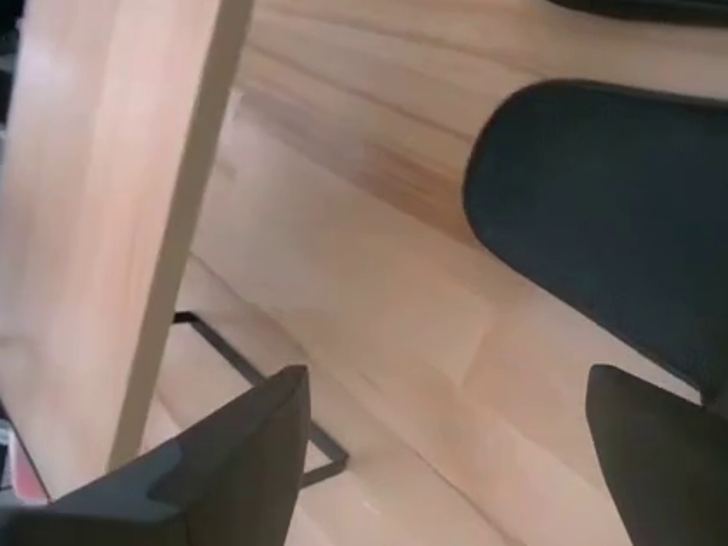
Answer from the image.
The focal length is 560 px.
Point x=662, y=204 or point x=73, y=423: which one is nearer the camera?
point x=662, y=204
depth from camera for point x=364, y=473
13.3in
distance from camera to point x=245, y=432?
3.0in
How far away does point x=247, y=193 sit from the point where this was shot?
17.1in
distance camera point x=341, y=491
13.8in
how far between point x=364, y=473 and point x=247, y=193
8.7in
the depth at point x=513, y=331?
10.6in
